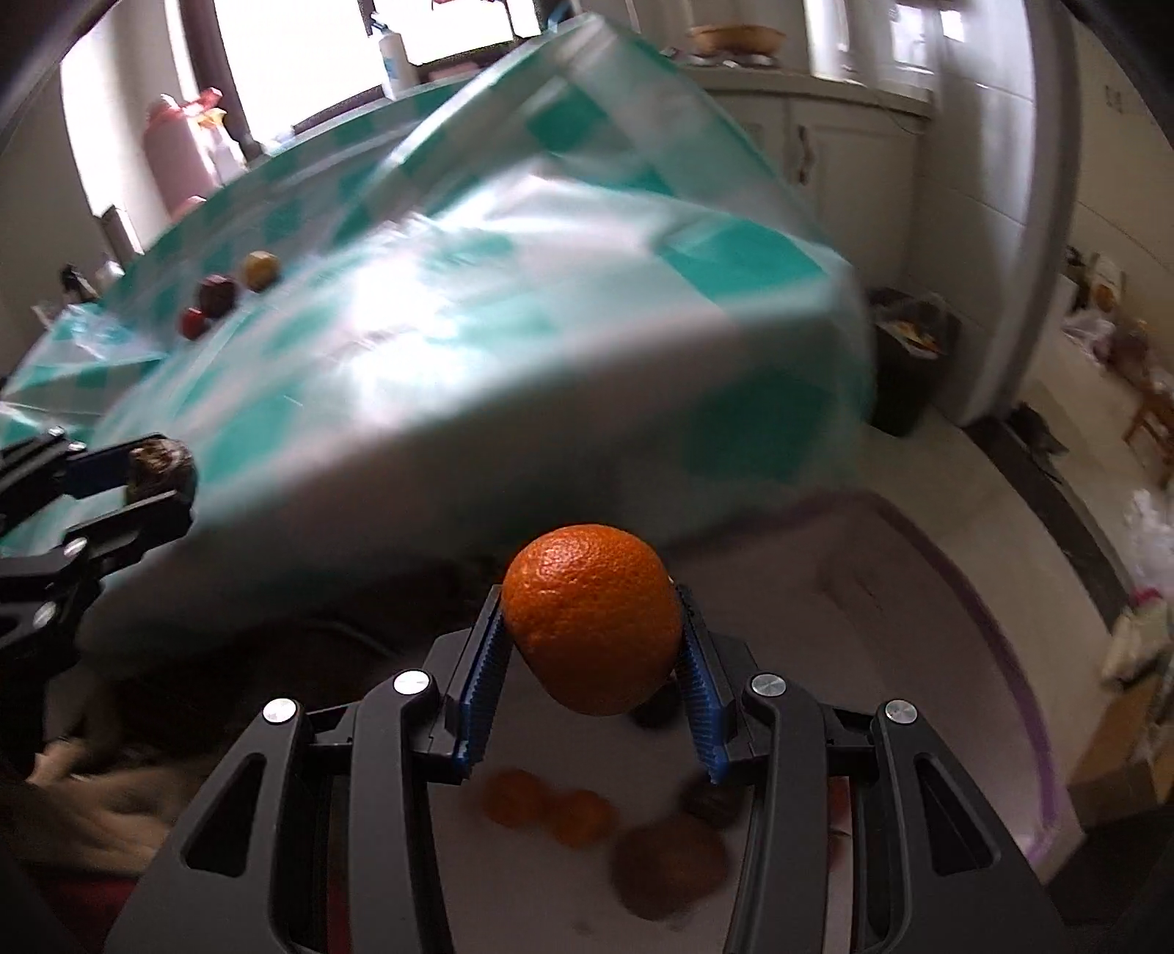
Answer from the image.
toward the orange at (x=588, y=597), the camera-relative depth direction for the dark bin at (x=910, y=376): closer
Carrying the orange at (x=588, y=597) to the dark bin at (x=910, y=376) means a horizontal move to the right in the frame.
the on-screen vertical direction for getting the orange at (x=588, y=597) to the dark bin at (x=910, y=376) is up
